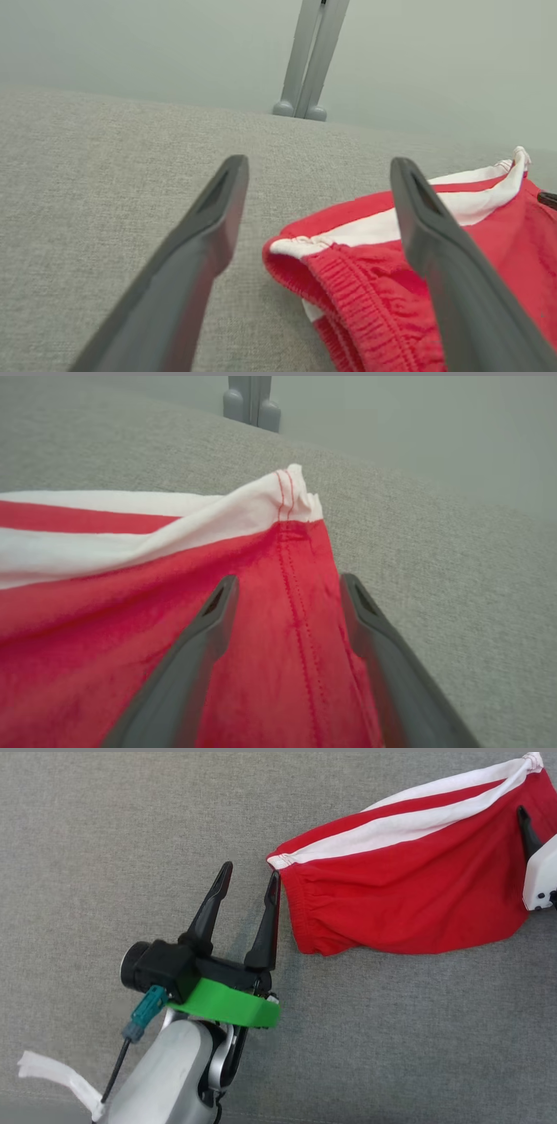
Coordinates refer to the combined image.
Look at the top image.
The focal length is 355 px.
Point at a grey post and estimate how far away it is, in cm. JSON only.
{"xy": [332, 8], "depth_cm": 60.4}
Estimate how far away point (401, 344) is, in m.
0.131
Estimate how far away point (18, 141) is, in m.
0.244
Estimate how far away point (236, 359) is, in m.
0.160
